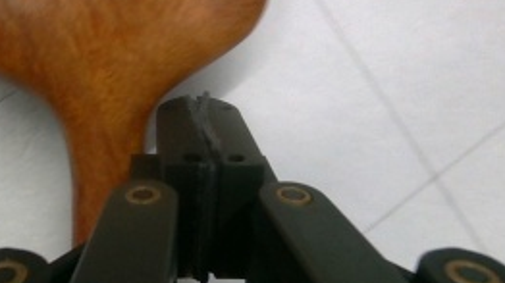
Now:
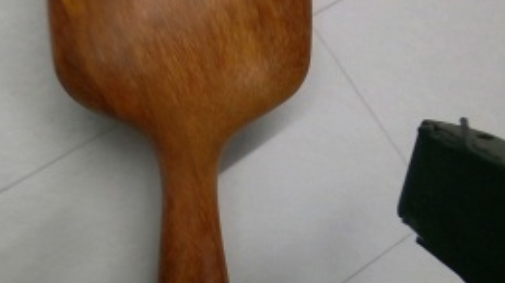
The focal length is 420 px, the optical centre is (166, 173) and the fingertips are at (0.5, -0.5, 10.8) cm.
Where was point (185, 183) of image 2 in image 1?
[97, 165]
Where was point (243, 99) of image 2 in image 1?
[174, 43]
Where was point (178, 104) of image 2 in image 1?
[78, 54]
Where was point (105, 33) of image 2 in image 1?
out of view
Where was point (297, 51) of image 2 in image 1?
out of view
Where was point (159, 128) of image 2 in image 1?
[55, 88]
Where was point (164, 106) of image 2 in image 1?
[59, 58]
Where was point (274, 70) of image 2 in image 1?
[218, 1]
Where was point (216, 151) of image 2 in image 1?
[141, 118]
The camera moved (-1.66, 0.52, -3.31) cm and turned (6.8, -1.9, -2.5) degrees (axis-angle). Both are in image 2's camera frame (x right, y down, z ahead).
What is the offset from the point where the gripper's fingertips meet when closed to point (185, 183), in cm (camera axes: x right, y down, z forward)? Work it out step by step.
Same point in image 1: (97, 165)
Lens distortion: small
Corrected for the turn = (97, 165) rotated by (-6.8, 1.9, 2.5) degrees = (110, 212)
Parallax in x = 110 − 185 = -75 px
Pixels from centre = 110 − 166 = -56 px
Depth = (focal length × move right − pixels from centre × move ahead) ÷ parallax = (420 × (-1.66) − (-56) × (-3.31)) ÷ (-75) = (-697.2 − 185.36) ÷ (-75) = -882.56 ÷ (-75) = 11.8 cm
Right of the camera = (x − centre x) × depth ÷ focal length = (185 − 166) × 11.8 ÷ 420 = 0.5 cm
Down from the camera = (y − centre y) × depth ÷ focal length = (183 − 173) × 11.8 ÷ 420 = 0.3 cm
From the fingertips = (right, down, depth) − fingertips = (0.5, 0.3, 11.8) − (0.5, -0.5, 10.8) = (0.0, 0.8, 1.0) cm
If I closed now, would that point be between the fingertips? maybe
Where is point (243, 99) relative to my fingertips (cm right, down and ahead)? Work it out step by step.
Same point in image 1: (174, 43)
Lens distortion: small
Corrected for the turn = (174, 43) rotated by (-6.8, 1.9, 2.5) degrees = (192, 97)
Parallax in x = 192 − 243 = -51 px
Pixels from centre = 192 − 166 = 26 px
Depth = (focal length × move right − pixels from centre × move ahead) ÷ parallax = (420 × (-1.66) − 26 × (-3.31)) ÷ (-51) = (-697.2 − (-86.06)) ÷ (-51) = -611.14 ÷ (-51) = 12.0 cm
Right of the camera = (x − centre x) × depth ÷ focal length = (243 − 166) × 12.0 ÷ 420 = 2.2 cm
Down from the camera = (y − centre y) × depth ÷ focal length = (99 − 173) × 12.0 ÷ 420 = -2.1 cm
From the fingertips = (right, down, depth) − fingertips = (2.2, -2.1, 12.0) − (0.5, -0.5, 10.8) = (1.7, -1.6, 1.2) cm
If I closed now, would that point be between the fingertips? no
